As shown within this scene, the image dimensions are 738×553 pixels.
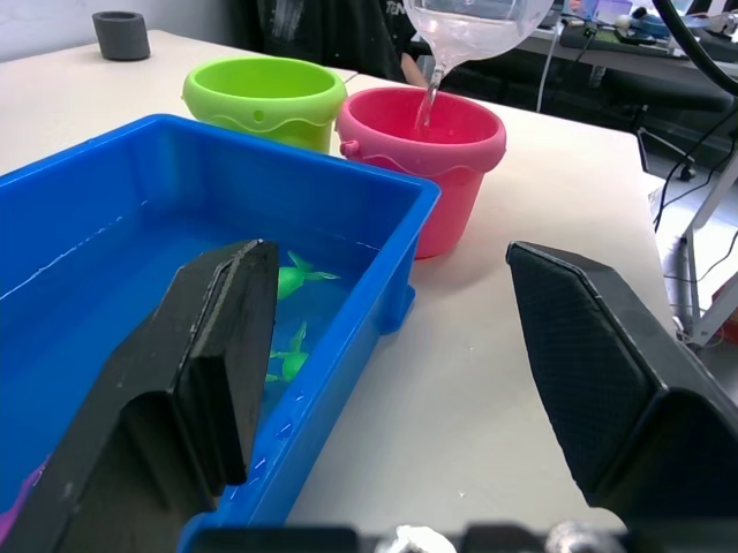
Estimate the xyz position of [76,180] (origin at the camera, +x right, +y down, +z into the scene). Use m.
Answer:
(-0.160, -0.051, 0.250)

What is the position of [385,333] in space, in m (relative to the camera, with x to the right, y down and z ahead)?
(0.012, 0.037, 0.271)

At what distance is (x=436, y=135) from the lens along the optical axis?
35.7cm

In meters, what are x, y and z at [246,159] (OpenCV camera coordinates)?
(-0.074, -0.069, 0.279)

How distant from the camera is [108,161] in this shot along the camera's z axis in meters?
0.265

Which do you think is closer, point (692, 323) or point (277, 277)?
point (277, 277)

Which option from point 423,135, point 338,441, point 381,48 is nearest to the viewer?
point 338,441

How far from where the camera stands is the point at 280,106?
0.960 feet

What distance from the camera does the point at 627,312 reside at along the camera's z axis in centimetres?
6.4

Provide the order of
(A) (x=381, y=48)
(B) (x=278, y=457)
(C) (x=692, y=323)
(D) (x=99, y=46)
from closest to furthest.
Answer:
(B) (x=278, y=457) < (D) (x=99, y=46) < (A) (x=381, y=48) < (C) (x=692, y=323)

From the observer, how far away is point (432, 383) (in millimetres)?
250

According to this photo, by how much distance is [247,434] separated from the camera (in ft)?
0.220

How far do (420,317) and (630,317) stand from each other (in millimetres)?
230

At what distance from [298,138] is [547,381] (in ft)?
0.862

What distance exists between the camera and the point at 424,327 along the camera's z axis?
0.284 m

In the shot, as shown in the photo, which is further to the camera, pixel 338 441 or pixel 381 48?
pixel 381 48

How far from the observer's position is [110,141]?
263mm

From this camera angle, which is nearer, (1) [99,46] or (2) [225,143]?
(2) [225,143]

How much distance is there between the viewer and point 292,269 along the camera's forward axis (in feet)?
0.941

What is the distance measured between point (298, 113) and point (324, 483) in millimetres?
221

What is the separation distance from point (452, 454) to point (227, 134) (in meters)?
0.225

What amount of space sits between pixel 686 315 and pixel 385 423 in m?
1.460

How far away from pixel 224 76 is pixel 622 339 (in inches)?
14.44
